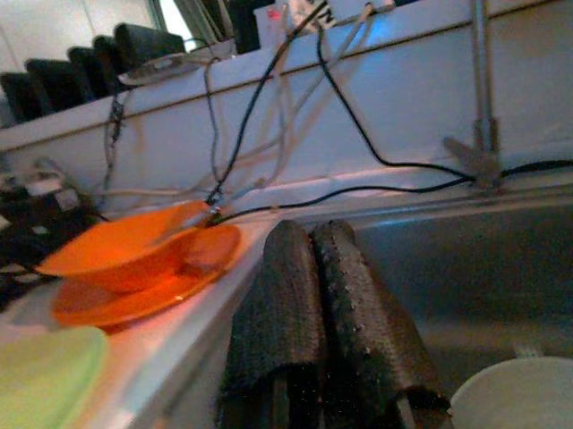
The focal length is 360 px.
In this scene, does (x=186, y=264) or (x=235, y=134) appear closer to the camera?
(x=186, y=264)

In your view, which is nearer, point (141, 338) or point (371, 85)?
point (141, 338)

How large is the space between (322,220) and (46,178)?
22.00 inches

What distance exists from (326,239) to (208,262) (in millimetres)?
376

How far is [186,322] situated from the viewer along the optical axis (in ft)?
1.088

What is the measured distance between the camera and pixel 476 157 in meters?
0.406

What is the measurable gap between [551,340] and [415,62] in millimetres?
378

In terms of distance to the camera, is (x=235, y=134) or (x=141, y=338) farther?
(x=235, y=134)

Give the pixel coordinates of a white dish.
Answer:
(515, 401)

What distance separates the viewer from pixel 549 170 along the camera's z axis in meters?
0.451

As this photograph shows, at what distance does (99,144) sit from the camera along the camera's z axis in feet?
2.161

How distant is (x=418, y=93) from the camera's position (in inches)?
18.42

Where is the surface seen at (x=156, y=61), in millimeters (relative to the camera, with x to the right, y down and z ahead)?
(-186, -211, 510)

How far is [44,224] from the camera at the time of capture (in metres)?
0.622

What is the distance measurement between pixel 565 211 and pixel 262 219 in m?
0.377

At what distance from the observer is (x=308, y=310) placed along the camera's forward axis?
6.1 cm

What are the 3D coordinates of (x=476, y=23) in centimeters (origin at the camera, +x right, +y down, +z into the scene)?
(20.9, -20.2, 38.8)

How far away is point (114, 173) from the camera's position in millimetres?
672
